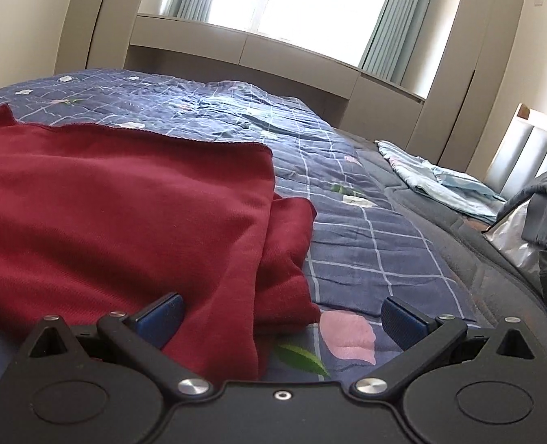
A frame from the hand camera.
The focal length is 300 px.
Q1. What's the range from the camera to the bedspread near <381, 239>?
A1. 0.300 m

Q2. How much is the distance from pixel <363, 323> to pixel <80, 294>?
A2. 0.168 m

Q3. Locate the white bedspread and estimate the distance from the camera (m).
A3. I can't answer that: there isn't a white bedspread in the photo.

